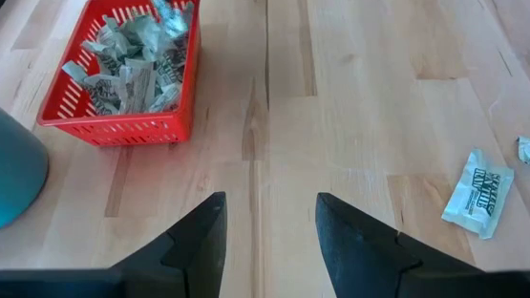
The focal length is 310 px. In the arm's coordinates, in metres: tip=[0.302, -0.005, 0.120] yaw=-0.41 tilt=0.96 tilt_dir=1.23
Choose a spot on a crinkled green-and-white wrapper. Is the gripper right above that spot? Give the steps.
Crinkled green-and-white wrapper: at (474, 209)
Where the gripper would land: (277, 280)
Error right in the picture: about 0.135 m
Error up in the picture: about 0.040 m
Picture right, in the arm's axes = (cos(yaw), sin(yaw)) = (cos(-0.41), sin(-0.41)) = (0.917, -0.399)
Picture up, in the arm's axes = (-sin(yaw), cos(yaw)) = (0.399, 0.917)
Move = error right * picture right + error up * picture up = 0.135 * (0.917, -0.399) + 0.040 * (0.399, 0.917) = (0.140, -0.017) m
Target = tip + move = (0.302, -0.005) + (0.140, -0.017) = (0.442, -0.022) m
Length of the move = sqrt(0.140^2 + (-0.017)^2) = 0.141 m
Lined up (within 0.02 m)? 0.141 >= 0.02, so no
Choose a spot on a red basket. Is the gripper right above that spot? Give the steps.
Red basket: at (113, 4)
Where the gripper would land: (277, 280)
Error right in the picture: about -0.143 m
Error up in the picture: about 0.241 m
Picture right, in the arm's axes = (cos(yaw), sin(yaw)) = (cos(-0.41), sin(-0.41)) = (0.917, -0.399)
Picture up, in the arm's axes = (-sin(yaw), cos(yaw)) = (0.399, 0.917)
Move = error right * picture right + error up * picture up = -0.143 * (0.917, -0.399) + 0.241 * (0.399, 0.917) = (-0.035, 0.278) m
Target = tip + move = (0.302, -0.005) + (-0.035, 0.278) = (0.267, 0.273) m
Length of the move = sqrt((-0.035)^2 + 0.278^2) = 0.280 m
Lined up (within 0.02 m)? 0.280 >= 0.02, so no
